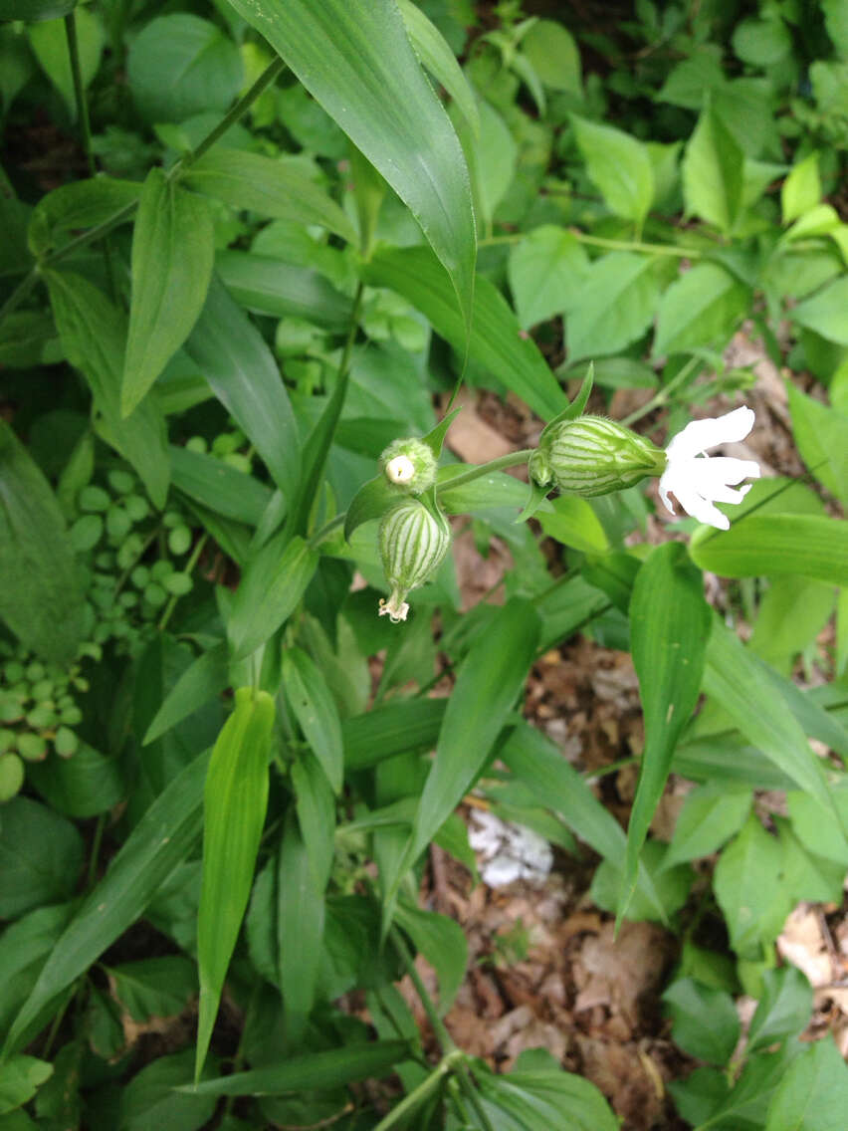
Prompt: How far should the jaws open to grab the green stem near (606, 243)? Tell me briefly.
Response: Approximately 3 mm.

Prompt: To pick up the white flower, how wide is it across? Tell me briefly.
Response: I'd estimate 18 mm.

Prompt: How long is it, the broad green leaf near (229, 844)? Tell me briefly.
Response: It comes to about 73 mm.

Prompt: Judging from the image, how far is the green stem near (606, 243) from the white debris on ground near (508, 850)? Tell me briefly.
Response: Approximately 195 mm.

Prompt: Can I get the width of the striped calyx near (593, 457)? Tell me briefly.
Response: I'd say 12 mm.

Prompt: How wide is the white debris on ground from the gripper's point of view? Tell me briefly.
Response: Something like 22 mm.

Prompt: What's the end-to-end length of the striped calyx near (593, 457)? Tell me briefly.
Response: close to 21 mm

